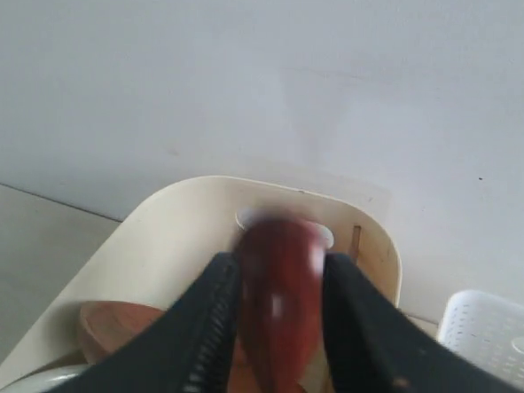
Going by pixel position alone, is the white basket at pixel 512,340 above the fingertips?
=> no
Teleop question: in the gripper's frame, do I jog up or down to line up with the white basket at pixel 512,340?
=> down
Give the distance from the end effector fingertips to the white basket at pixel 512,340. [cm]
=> 24.6 cm
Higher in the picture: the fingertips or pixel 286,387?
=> the fingertips
